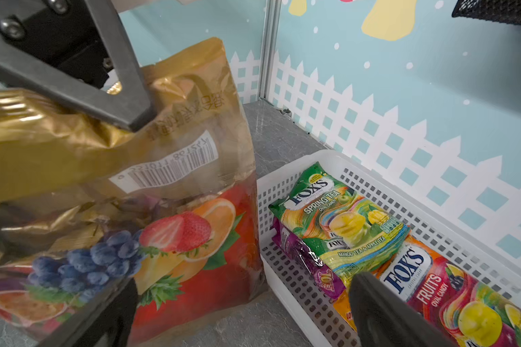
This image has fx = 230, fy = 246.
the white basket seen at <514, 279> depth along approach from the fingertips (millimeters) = 130
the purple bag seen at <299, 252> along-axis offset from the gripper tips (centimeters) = 18.9
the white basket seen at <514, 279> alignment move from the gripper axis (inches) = 12.9 right, 6.0 down
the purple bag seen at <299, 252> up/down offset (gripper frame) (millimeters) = 175 down
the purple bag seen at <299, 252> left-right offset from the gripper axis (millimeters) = 82 right
